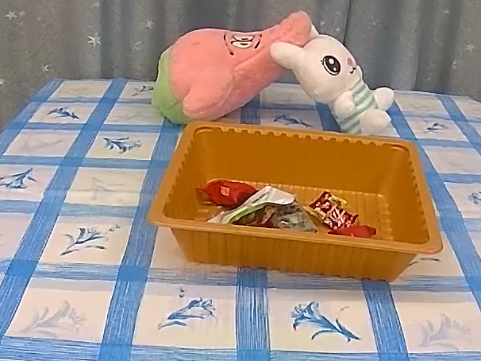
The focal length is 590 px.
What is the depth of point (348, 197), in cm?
69.3
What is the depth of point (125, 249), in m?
0.59
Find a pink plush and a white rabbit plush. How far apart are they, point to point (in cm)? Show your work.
Pink plush: pixel (212, 71), depth ≈ 77.3 cm
White rabbit plush: pixel (326, 71), depth ≈ 76.7 cm
Gap across the image ≈ 15.4 cm
Depth gap = 77.3 - 76.7 = 0.6 cm
Distance = √(gap across the image² + depth gap²) = √(15.4² + 0.6²) = 15.4 cm
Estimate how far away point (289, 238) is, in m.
0.53
